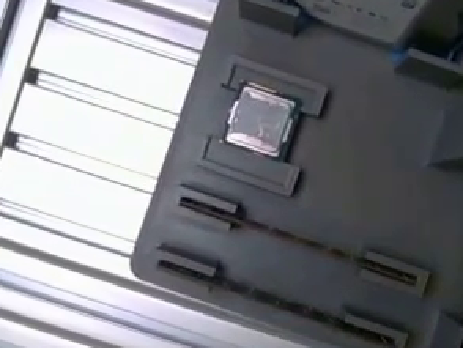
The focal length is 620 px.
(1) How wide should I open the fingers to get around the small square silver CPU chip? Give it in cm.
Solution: About 3.5 centimeters.
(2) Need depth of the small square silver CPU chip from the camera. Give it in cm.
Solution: 34.2 centimeters from the camera.
